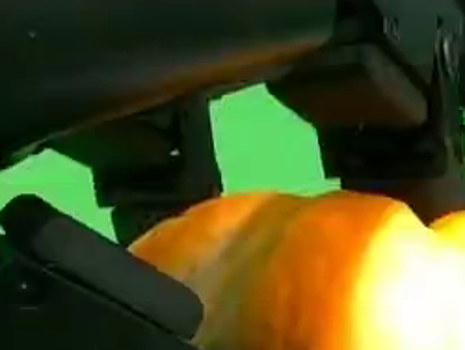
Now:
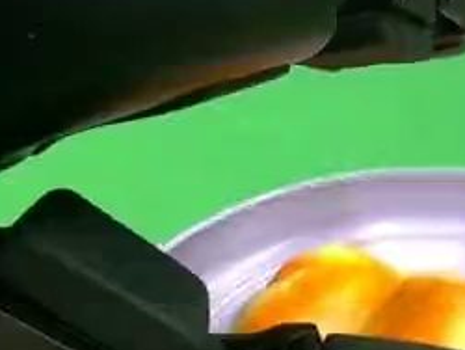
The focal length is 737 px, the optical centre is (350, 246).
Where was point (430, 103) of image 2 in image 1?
out of view
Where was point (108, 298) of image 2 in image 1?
on the gripper
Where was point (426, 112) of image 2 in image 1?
out of view
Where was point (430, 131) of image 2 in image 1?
out of view
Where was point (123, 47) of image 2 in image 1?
on the gripper
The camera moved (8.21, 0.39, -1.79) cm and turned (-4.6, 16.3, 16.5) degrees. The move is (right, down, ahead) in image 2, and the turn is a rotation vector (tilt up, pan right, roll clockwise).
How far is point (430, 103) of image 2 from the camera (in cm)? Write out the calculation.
Match in image 1: out of view, so can't triangulate
Depth by eye ≈ 38.9 cm
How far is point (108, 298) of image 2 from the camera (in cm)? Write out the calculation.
Match in image 1: it moves with the camera, so can't triangulate
Depth by eye ≈ 8.5 cm
